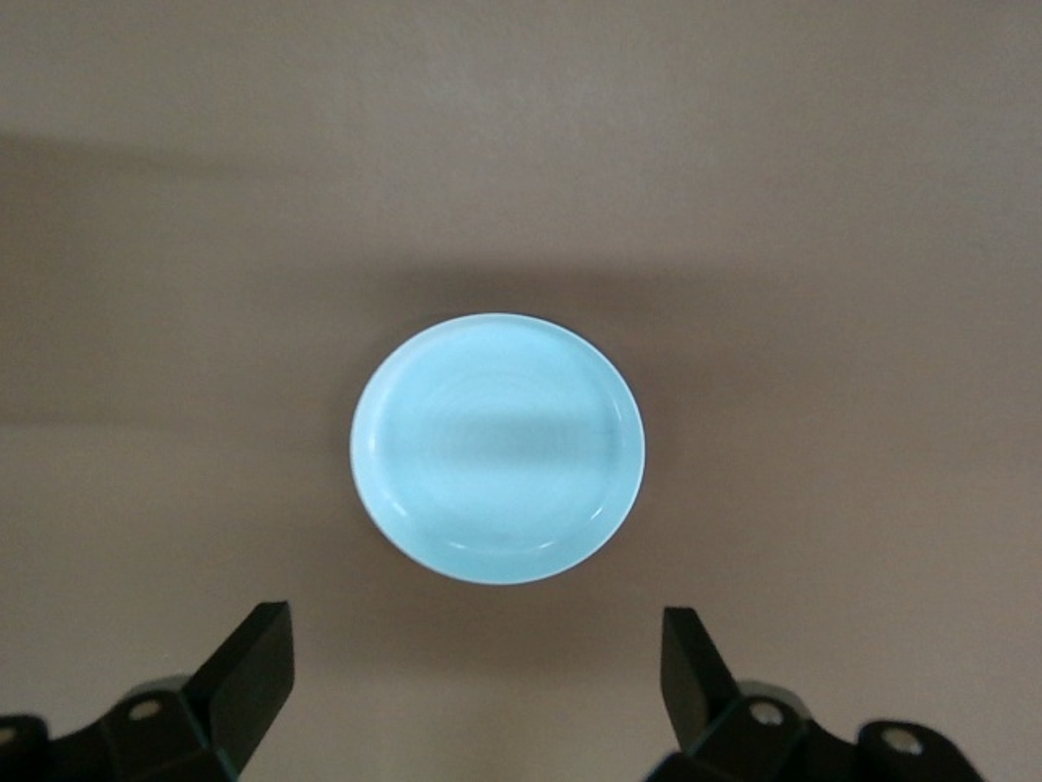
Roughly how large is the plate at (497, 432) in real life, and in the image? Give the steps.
Actual size: about 18.7 cm
Edge pixels: (350, 448), (643, 448)
Size in pixels = 643 - 350 = 293 px
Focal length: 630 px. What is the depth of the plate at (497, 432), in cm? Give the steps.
Depth = focal length * actual size / size in pixels = 630 * 18.7 / 293 = 40.2 cm
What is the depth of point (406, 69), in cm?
34.4
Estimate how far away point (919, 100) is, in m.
0.349
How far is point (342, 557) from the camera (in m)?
0.438
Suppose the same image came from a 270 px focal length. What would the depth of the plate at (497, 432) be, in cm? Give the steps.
Depth = focal length * actual size / size in pixels = 270 * 18.7 / 293 = 17.2 cm
